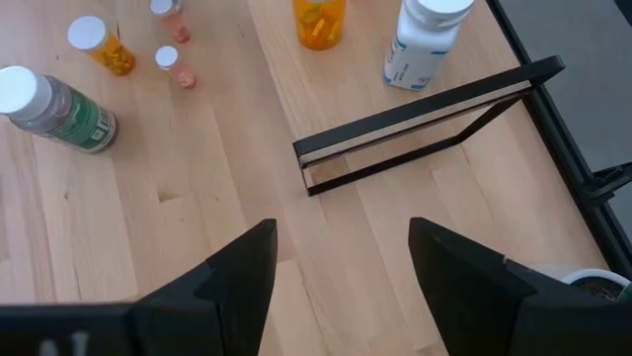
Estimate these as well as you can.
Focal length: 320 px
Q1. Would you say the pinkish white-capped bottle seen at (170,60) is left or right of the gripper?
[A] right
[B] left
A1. B

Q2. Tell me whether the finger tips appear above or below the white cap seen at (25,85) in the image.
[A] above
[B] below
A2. B

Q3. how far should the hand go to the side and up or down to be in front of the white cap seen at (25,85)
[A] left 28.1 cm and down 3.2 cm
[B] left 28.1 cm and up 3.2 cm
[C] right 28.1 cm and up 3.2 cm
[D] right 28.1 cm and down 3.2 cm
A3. B

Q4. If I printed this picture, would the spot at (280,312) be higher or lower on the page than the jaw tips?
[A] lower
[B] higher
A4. A

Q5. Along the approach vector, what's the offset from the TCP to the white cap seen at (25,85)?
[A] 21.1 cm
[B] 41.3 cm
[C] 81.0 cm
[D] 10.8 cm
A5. A

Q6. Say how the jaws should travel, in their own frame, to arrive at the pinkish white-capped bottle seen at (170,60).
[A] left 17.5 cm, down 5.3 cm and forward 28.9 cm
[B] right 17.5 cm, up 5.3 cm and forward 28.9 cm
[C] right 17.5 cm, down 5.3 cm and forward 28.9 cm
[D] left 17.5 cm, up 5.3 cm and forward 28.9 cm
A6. D

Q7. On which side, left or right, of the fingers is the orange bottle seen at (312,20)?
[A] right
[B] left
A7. B

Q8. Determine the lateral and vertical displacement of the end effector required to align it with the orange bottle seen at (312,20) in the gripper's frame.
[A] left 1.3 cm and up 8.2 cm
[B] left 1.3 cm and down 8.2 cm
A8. A

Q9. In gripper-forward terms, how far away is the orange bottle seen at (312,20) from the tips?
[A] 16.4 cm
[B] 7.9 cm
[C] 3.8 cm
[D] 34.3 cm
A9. A

